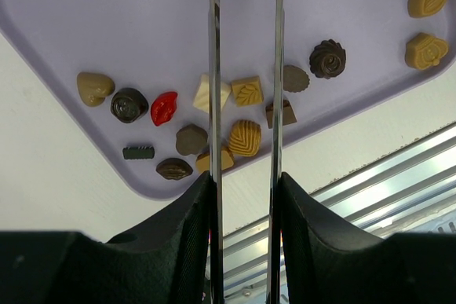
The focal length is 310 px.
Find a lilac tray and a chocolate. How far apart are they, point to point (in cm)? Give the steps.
Lilac tray: pixel (122, 16), depth ≈ 23.1 cm
Chocolate: pixel (326, 59), depth ≈ 22.7 cm
Difference in the image plane ≈ 15.7 cm
Depth difference = 23.1 − 22.7 = 0.4 cm
Straight-line distance = √(difference in the image plane² + depth difference²) = √(15.7² + 0.4²) = 15.7 cm
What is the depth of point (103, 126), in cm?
26.8
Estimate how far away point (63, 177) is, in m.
0.295
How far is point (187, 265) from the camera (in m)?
0.077
